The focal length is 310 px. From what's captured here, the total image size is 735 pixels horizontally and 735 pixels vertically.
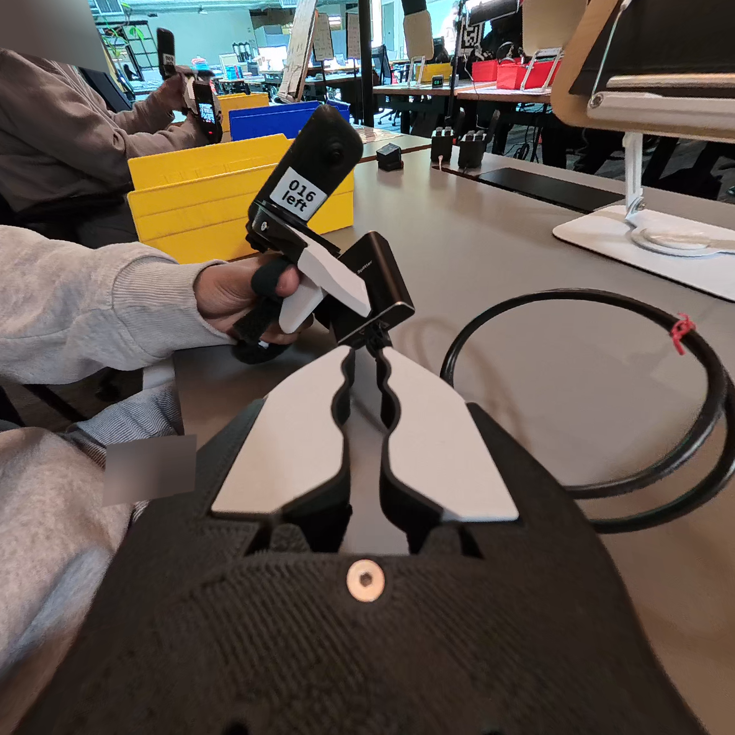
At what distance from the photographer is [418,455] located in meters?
0.08

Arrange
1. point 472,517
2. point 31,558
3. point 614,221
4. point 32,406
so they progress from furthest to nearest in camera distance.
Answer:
point 32,406 → point 614,221 → point 31,558 → point 472,517

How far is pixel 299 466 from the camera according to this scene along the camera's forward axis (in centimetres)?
7.4

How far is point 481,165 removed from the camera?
680 millimetres

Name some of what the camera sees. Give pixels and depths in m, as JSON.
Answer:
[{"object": "switch", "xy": [379, 279], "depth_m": 0.184}, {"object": "tabletop", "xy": [497, 258], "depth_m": 0.386}]

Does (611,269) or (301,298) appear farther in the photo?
(611,269)

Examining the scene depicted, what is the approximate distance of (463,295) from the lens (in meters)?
0.33

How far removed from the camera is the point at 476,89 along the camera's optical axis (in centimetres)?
195.7

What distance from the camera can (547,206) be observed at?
492 millimetres

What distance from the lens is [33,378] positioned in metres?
0.28

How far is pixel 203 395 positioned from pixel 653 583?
305 mm

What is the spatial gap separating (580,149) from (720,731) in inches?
85.14

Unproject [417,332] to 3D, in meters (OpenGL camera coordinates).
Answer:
(0.047, 0.034, -0.294)

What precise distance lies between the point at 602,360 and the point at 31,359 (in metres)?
0.48

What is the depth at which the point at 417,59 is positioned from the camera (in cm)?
225.9

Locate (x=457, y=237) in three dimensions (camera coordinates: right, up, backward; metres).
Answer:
(0.126, 0.182, -0.434)

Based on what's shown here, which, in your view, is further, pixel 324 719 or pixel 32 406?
pixel 32 406

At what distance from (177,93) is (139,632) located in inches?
49.01
